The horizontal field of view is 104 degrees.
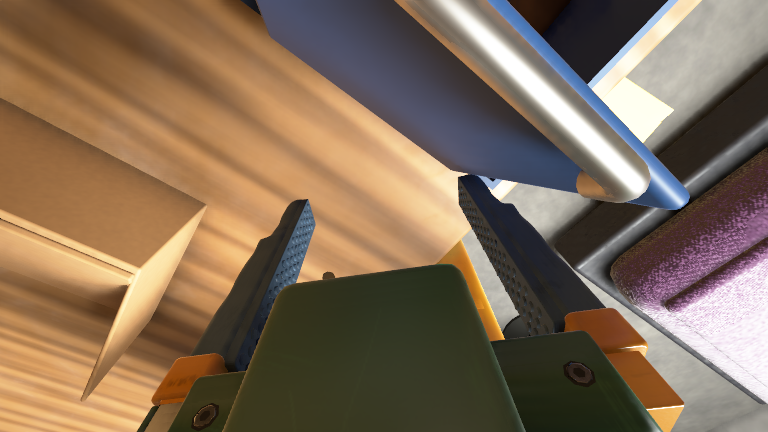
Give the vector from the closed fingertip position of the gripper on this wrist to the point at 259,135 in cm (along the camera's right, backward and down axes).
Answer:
(-11.1, -10.2, -6.3)

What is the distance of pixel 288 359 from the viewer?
3.8 cm

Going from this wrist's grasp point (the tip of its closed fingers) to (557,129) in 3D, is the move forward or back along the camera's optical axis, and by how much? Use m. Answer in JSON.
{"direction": "back", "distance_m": 0.117}

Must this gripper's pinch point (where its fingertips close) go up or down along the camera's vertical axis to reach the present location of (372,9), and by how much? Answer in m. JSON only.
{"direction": "up", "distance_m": 0.037}

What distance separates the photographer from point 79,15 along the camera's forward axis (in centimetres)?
22.4

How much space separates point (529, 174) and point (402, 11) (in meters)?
0.069

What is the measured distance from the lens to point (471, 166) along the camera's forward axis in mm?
142

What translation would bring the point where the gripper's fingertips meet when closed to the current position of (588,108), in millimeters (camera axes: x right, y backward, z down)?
(34, 118, -10)

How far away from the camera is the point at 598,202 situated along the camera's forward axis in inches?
51.58

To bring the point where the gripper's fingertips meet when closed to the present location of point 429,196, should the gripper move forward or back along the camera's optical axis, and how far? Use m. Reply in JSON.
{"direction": "forward", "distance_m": 0.136}

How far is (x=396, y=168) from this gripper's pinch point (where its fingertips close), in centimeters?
12.6

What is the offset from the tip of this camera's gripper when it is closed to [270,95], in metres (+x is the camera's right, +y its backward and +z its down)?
(-0.095, -0.086, -0.092)

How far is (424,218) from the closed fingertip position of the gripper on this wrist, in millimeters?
155

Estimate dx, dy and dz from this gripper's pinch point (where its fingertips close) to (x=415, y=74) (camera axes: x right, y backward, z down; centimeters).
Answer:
(0.9, 8.4, -3.1)

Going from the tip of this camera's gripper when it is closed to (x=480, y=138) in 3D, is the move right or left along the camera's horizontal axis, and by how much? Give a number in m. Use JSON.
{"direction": "right", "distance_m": 0.032}

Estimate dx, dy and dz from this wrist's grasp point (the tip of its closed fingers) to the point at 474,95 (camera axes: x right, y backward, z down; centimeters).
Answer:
(2.2, 9.3, -2.2)

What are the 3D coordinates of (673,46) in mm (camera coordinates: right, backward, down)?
(969, -1020, -567)

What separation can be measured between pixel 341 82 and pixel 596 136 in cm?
11.7

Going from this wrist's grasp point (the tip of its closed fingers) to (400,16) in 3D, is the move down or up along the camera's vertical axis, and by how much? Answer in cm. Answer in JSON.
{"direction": "up", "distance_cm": 3.3}

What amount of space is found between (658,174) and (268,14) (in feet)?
0.428
